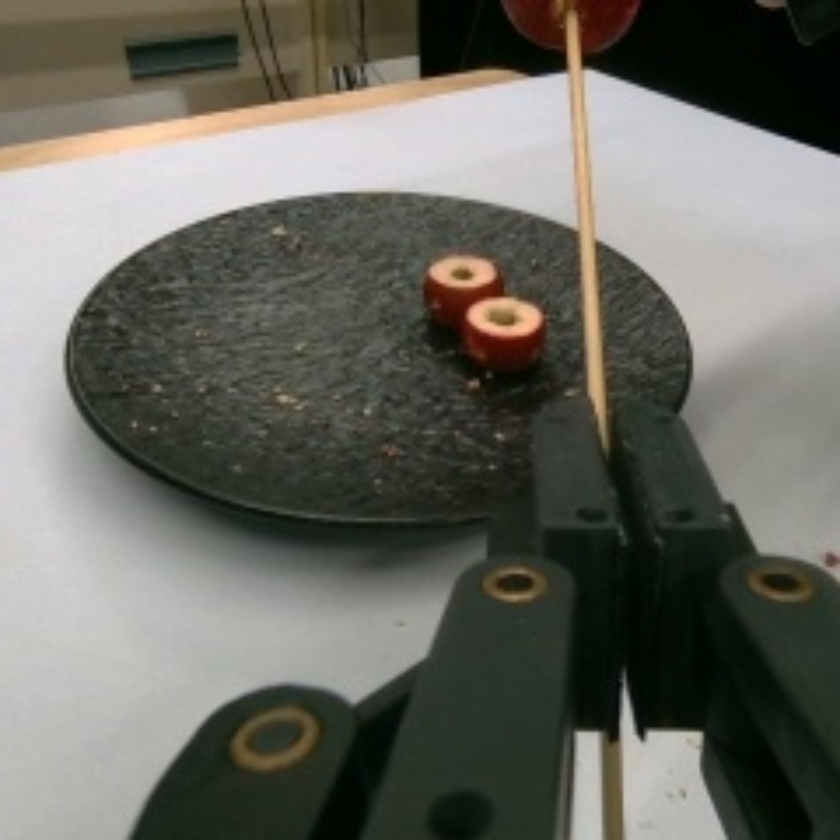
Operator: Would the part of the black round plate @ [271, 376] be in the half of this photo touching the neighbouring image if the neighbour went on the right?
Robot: no
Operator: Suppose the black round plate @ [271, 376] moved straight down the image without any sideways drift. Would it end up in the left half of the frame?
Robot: yes
